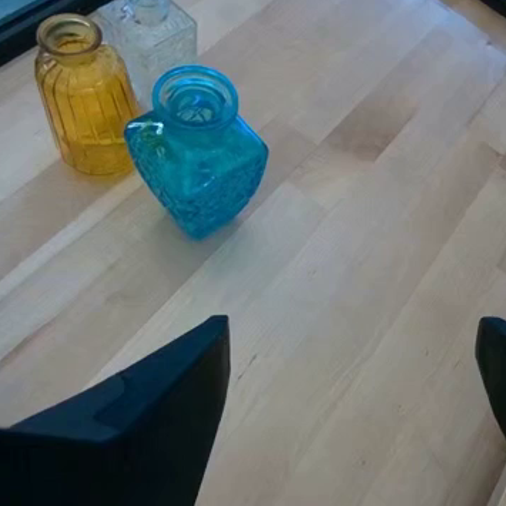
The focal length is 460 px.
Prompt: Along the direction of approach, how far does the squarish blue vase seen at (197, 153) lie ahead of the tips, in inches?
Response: 6.9

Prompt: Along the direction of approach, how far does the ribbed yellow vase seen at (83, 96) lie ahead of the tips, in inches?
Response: 8.3

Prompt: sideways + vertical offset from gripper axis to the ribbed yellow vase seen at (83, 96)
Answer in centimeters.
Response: left: 15.6, up: 5.0

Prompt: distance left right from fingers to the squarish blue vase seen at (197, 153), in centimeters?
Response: left: 7.7

